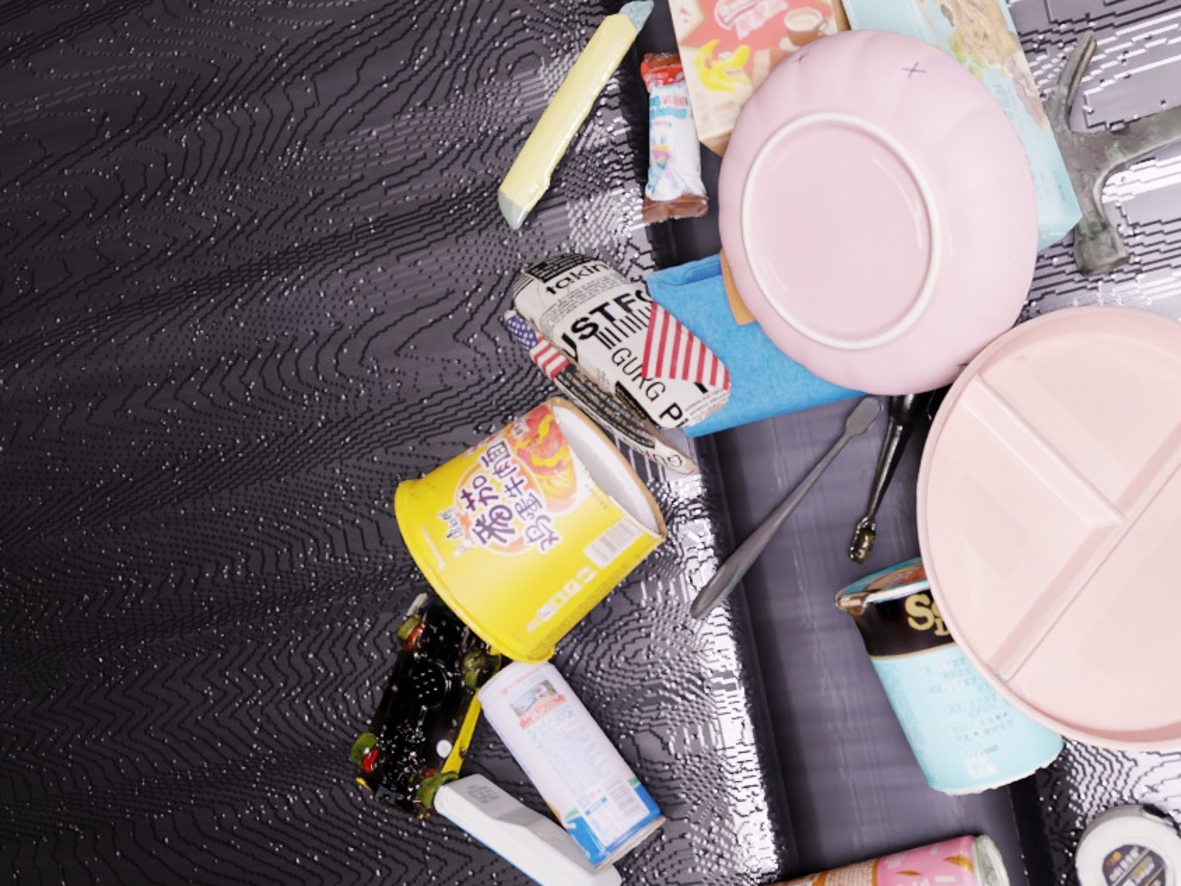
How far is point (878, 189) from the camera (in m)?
0.65
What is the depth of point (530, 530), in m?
0.72
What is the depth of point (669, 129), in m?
0.78
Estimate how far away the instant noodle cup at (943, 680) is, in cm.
70.8
